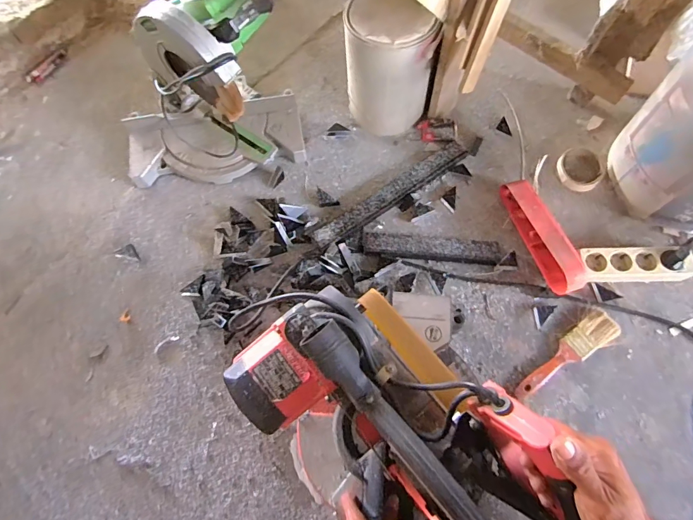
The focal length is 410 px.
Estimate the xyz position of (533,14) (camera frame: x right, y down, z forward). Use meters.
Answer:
(0.483, -0.631, 1.056)

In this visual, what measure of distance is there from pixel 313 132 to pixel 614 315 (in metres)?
0.695

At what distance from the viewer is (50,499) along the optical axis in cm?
67.1

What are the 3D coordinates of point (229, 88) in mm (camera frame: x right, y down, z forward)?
(-198, -290, 696)

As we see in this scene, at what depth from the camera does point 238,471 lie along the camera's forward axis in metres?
0.678

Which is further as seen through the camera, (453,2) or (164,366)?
(164,366)

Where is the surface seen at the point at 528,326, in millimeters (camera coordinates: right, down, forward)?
(329, 121, 741)

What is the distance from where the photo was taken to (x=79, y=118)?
929 mm

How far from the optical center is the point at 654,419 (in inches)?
26.71

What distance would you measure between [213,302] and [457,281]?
0.460 meters

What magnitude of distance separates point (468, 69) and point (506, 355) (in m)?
0.491

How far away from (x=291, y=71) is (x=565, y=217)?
693mm

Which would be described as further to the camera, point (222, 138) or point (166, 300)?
point (222, 138)

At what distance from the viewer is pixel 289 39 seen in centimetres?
110.3

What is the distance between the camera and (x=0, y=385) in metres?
0.737

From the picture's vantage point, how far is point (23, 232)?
0.840 metres

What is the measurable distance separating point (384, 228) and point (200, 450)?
51.7cm

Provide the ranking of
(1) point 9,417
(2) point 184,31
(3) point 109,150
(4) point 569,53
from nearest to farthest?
1. (2) point 184,31
2. (1) point 9,417
3. (4) point 569,53
4. (3) point 109,150

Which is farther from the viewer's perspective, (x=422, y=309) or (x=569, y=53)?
(x=569, y=53)

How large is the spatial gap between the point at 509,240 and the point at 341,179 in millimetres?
361

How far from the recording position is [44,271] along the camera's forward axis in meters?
0.805

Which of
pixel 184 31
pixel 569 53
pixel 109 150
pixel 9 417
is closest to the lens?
pixel 184 31

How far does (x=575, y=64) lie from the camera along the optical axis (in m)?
0.806
